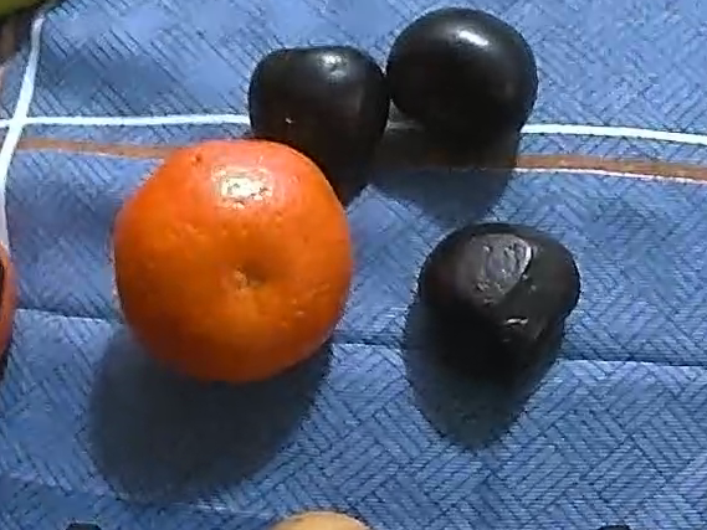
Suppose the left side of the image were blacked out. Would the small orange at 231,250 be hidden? yes
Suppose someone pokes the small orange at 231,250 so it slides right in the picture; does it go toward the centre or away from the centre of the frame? toward the centre
